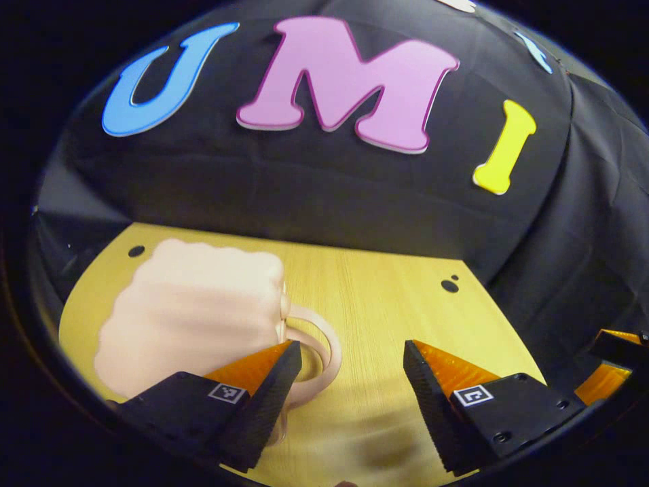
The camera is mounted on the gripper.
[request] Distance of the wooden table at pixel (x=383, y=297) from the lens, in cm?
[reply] approx. 46.4 cm
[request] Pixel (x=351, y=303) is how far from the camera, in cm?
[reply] approx. 44.0 cm
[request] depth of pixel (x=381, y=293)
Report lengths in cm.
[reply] approx. 47.1 cm
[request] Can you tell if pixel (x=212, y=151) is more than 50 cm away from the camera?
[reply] no
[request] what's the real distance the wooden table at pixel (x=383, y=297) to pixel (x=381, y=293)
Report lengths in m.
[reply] approx. 0.011 m
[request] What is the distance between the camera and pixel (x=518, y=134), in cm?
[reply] approx. 28.2 cm
